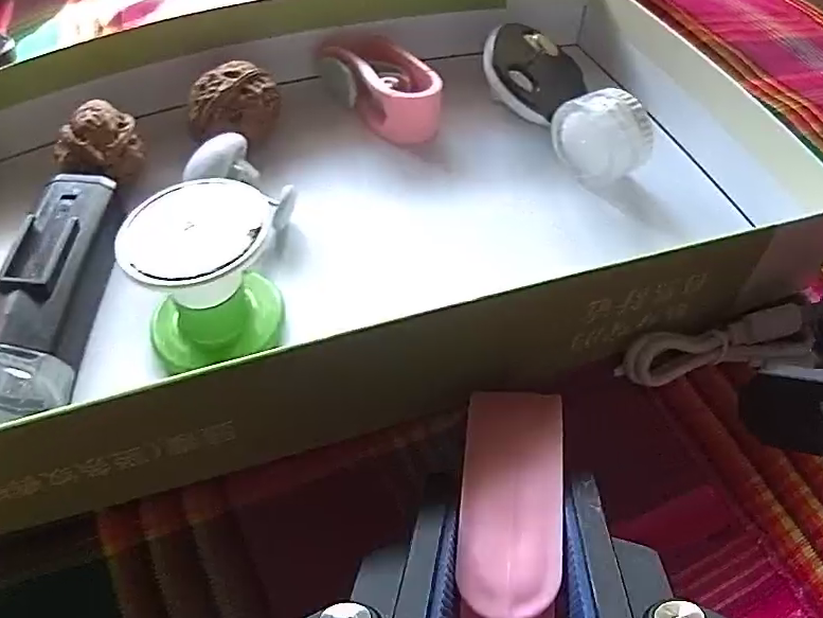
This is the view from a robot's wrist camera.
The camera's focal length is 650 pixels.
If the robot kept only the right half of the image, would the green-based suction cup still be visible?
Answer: no
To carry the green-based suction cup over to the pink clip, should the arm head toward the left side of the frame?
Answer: no
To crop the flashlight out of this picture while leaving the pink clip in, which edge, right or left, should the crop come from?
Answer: left
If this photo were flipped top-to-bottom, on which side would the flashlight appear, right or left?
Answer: left
